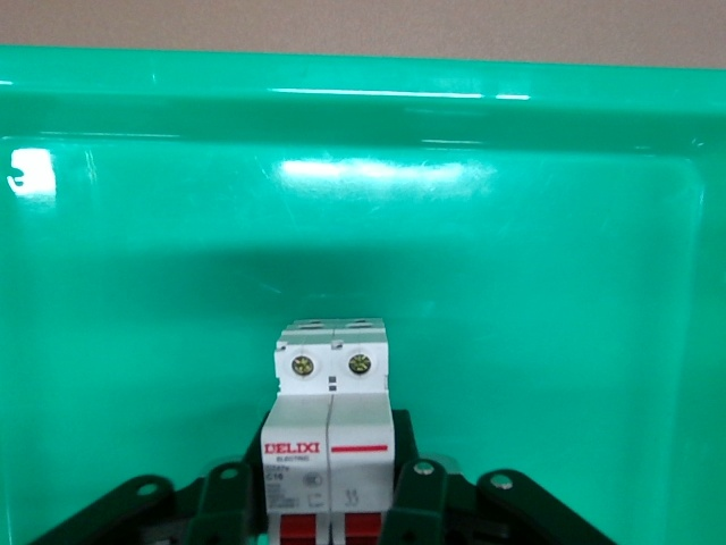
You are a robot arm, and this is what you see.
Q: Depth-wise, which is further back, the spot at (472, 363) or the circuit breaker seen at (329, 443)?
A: The spot at (472, 363) is further.
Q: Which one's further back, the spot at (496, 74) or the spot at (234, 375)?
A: I'd go with the spot at (234, 375).
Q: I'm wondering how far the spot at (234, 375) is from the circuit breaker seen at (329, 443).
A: Just about 7.8cm.
